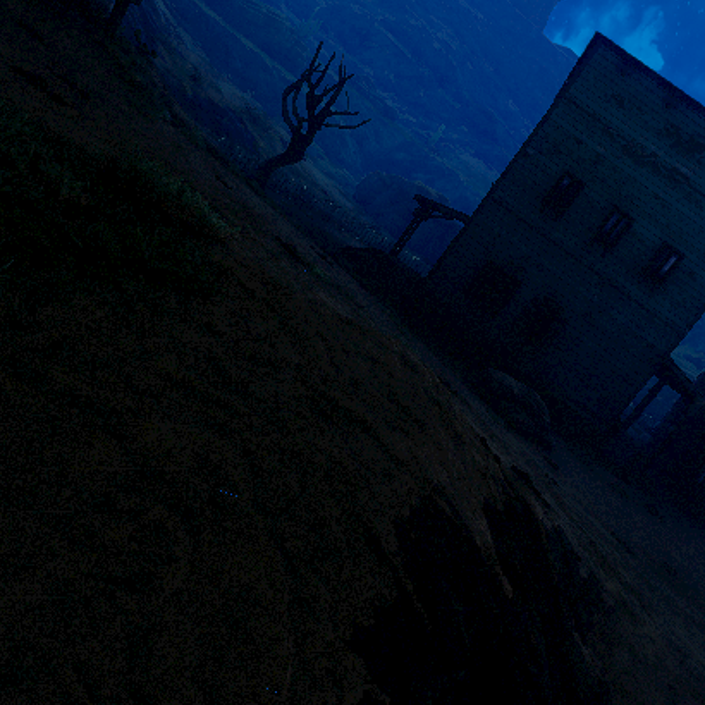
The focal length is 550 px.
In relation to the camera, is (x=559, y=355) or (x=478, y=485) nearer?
(x=478, y=485)

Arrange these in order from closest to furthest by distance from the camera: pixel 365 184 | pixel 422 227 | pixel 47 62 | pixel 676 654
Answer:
pixel 47 62
pixel 676 654
pixel 422 227
pixel 365 184

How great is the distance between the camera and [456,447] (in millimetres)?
3826

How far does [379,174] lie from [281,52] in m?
21.7

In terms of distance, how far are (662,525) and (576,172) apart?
1111 centimetres

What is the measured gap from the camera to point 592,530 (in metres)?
11.1

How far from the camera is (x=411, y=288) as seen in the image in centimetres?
2181

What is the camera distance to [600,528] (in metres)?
12.0

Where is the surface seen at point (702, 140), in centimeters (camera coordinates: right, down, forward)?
(1121, -679, 1586)

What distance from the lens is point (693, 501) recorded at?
1973cm

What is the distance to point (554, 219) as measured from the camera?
17305mm

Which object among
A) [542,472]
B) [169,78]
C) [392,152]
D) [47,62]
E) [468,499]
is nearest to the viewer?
[468,499]

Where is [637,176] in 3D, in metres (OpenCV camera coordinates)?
(9.29, -5.75, 16.52)

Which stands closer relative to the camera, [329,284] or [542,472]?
[329,284]

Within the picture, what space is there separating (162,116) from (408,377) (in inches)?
419

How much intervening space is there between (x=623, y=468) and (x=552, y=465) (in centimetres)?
608

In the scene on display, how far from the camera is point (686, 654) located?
923 centimetres

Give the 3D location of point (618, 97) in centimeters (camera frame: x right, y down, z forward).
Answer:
(858, -825, 1612)

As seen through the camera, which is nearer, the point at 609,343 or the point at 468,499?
the point at 468,499

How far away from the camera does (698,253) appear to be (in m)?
16.6

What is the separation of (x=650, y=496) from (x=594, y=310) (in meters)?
6.50

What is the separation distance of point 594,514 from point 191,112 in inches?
1035

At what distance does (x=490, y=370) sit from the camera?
15672 mm
